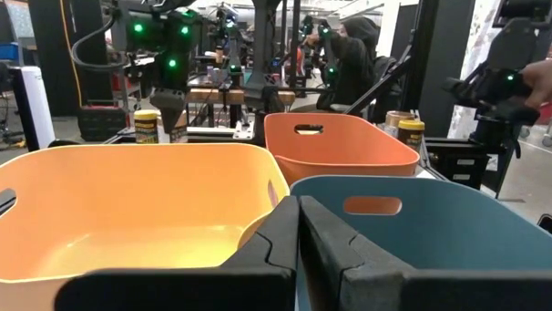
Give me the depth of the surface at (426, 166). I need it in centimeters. ~64.9 cm
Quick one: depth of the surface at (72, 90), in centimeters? ~340.3 cm
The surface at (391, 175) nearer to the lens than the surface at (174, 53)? yes
